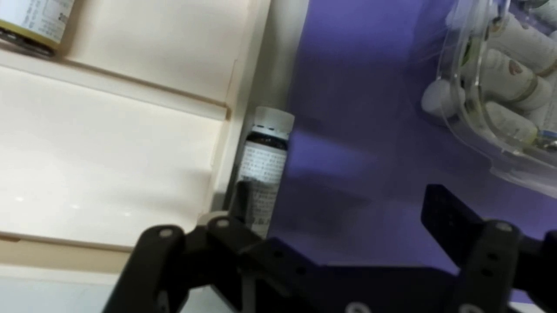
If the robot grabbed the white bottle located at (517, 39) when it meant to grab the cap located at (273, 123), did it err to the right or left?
right

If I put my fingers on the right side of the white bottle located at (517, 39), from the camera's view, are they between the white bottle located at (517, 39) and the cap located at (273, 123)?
no

